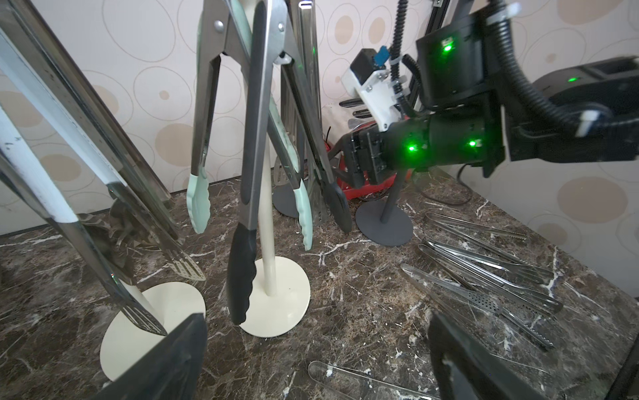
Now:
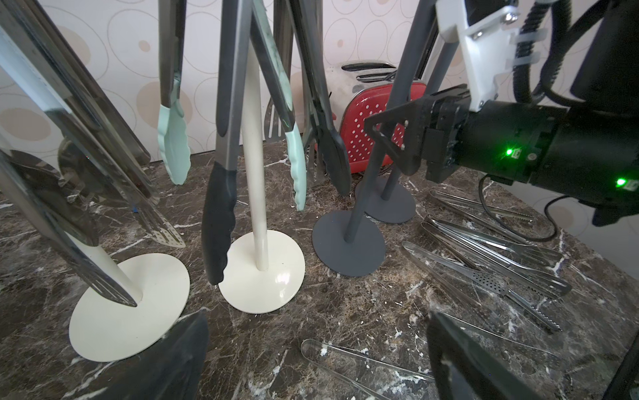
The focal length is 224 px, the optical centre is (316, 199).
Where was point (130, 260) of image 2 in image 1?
[152, 289]
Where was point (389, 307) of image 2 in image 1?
[390, 329]
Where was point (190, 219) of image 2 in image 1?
[204, 248]
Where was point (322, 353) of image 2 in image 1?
[328, 374]
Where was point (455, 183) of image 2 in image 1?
[451, 204]
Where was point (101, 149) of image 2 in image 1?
[144, 207]
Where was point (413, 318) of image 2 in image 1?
[413, 338]
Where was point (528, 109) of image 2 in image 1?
moved
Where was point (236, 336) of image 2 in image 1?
[248, 359]
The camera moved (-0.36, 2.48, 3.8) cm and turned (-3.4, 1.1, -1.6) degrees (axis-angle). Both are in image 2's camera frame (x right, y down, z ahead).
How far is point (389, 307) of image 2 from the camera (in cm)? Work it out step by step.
In image 1: (390, 329)
Lens distortion: small, but non-square pixels can throw off triangulation
Depth by eye ≈ 34.9 cm
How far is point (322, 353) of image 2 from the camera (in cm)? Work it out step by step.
In image 1: (328, 374)
Lens distortion: small, but non-square pixels can throw off triangulation
Depth by eye ≈ 29.8 cm
